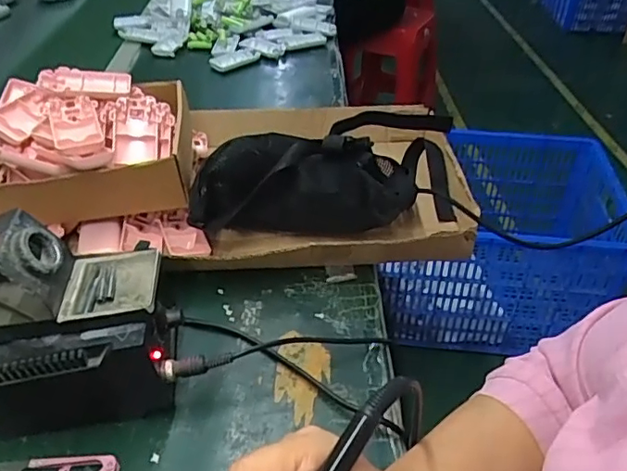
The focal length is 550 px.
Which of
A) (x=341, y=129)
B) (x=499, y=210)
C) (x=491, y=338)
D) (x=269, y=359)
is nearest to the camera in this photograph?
(x=269, y=359)

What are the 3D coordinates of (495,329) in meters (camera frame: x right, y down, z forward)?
(0.455, 0.234, 1.345)

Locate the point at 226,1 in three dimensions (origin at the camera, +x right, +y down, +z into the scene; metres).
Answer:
(-0.191, -0.514, 1.206)

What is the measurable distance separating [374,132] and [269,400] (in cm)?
44.8

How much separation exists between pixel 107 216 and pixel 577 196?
1254 millimetres

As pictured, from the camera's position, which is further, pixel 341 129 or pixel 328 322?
pixel 341 129

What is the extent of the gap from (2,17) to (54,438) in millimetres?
1227

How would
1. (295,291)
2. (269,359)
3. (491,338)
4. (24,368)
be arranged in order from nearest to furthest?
1. (24,368)
2. (269,359)
3. (295,291)
4. (491,338)

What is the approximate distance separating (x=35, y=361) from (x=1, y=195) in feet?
0.79

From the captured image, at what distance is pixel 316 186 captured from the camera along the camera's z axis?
597 mm

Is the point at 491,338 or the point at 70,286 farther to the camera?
the point at 491,338

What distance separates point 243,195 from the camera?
1.926 ft

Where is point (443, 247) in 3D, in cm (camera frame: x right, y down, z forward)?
(14.1, 1.3, 58.7)

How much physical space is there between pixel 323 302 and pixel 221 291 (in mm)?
108

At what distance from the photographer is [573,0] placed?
8.011ft

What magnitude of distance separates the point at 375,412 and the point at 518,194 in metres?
1.44

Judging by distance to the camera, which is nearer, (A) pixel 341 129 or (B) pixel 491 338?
(A) pixel 341 129

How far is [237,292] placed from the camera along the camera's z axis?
0.58m

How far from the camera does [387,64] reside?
6.544ft

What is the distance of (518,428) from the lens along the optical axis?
0.36 metres

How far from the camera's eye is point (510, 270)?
48.45 inches

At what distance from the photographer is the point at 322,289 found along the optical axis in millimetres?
585

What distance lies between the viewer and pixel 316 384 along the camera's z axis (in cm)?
48.8
